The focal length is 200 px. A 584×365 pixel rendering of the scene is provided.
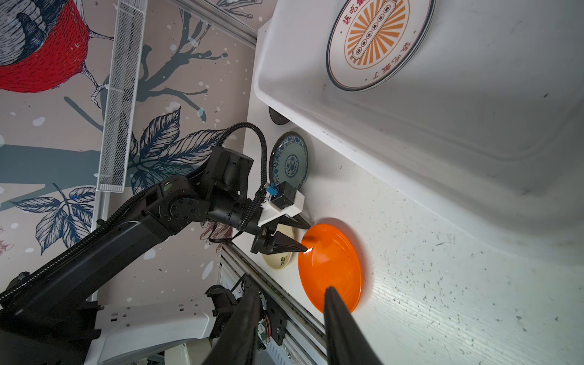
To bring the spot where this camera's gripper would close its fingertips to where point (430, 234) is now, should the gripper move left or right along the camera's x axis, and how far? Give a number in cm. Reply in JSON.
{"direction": "right", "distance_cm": 18.5}

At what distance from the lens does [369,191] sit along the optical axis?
1.121 feet

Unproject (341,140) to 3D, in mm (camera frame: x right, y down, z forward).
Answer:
(52, -38, 211)

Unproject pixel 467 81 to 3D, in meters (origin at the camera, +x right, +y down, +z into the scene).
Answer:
(0.214, -0.112, 0.249)

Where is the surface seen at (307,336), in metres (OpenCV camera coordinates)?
(0.035, 0.303, 0.422)

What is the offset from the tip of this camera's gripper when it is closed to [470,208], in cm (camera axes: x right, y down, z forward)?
(11.9, -3.2, 4.0)

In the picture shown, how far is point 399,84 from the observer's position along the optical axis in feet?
1.024

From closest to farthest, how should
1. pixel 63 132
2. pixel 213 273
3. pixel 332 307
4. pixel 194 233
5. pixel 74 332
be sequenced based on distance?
pixel 332 307 < pixel 74 332 < pixel 63 132 < pixel 194 233 < pixel 213 273

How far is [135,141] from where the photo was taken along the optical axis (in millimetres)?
596

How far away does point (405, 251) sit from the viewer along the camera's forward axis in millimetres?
292

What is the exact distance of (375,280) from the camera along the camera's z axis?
1.056 ft

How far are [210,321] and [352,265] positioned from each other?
1.014 feet

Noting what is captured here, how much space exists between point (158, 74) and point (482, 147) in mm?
764

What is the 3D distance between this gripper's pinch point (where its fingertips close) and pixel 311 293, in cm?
35.3

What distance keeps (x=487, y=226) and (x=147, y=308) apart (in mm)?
500

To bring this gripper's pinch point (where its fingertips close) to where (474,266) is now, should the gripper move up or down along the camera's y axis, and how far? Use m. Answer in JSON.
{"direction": "down", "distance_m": 0.043}

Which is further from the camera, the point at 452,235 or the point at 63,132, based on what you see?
the point at 63,132

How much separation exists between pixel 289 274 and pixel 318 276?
0.099 meters

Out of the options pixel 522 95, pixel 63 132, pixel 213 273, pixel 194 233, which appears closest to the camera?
pixel 522 95

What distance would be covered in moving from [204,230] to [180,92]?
44.4cm

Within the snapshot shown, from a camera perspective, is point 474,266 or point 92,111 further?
point 92,111

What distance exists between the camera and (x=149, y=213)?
29.8cm

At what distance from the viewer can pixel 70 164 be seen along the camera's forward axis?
0.523m

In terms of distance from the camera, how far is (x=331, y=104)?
41.6 centimetres

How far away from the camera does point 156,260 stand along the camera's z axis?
0.663 m

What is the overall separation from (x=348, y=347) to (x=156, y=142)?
726 millimetres

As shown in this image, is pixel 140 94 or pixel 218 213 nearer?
pixel 218 213
